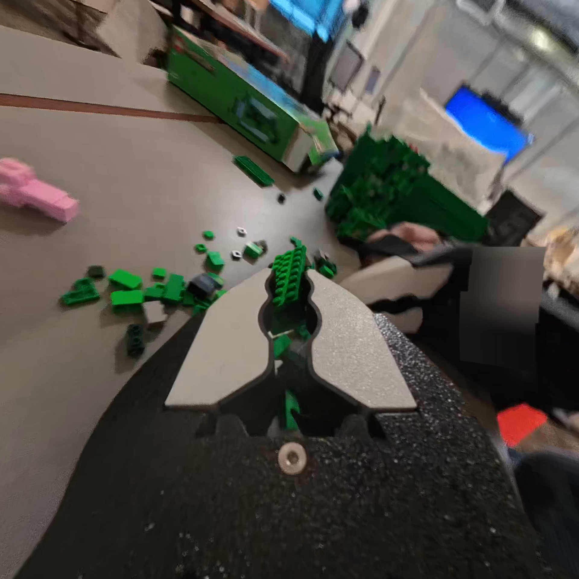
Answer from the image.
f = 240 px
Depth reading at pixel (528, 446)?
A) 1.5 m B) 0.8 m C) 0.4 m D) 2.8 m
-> A) 1.5 m
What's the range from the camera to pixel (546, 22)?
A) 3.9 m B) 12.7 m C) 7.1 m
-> A) 3.9 m
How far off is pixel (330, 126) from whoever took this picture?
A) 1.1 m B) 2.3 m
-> B) 2.3 m
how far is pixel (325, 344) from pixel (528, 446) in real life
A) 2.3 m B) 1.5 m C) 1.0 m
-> A) 2.3 m
